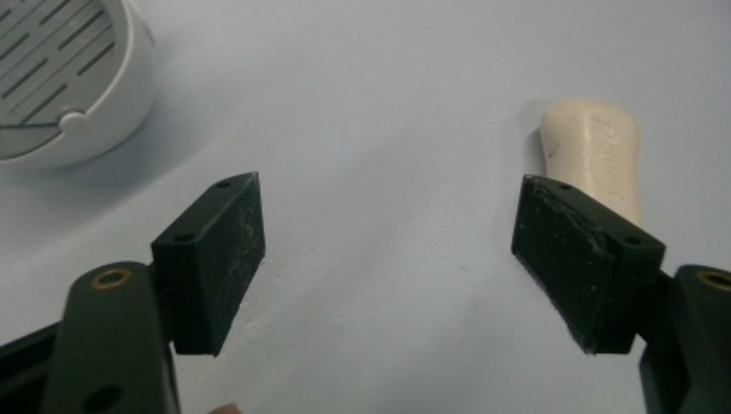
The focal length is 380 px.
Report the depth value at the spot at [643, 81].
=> 9.3 inches
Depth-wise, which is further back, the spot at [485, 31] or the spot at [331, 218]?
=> The spot at [485, 31]
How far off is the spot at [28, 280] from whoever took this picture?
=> 6.3 inches
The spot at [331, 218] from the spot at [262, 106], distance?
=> 2.9 inches
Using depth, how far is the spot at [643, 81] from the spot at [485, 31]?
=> 4.2 inches
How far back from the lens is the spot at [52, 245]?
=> 6.5 inches
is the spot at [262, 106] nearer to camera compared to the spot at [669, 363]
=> Nope
